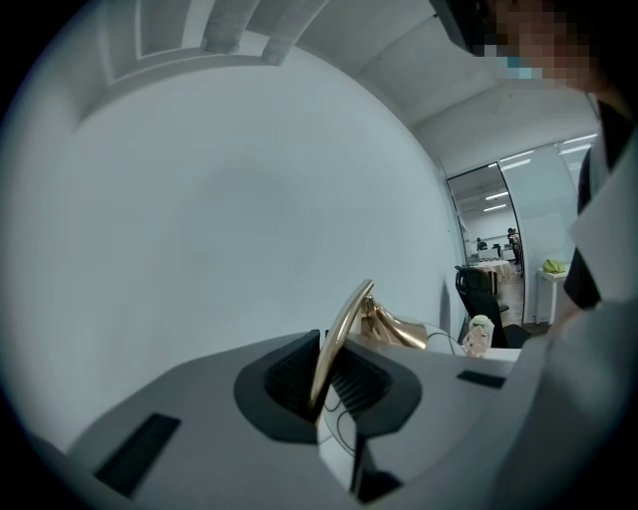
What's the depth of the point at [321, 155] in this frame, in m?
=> 0.372 m
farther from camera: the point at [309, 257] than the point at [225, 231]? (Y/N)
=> Y
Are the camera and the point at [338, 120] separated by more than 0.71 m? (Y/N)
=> N
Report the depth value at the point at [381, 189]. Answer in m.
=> 0.522 m
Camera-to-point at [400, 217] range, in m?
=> 0.576 m
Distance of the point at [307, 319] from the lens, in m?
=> 0.288 m
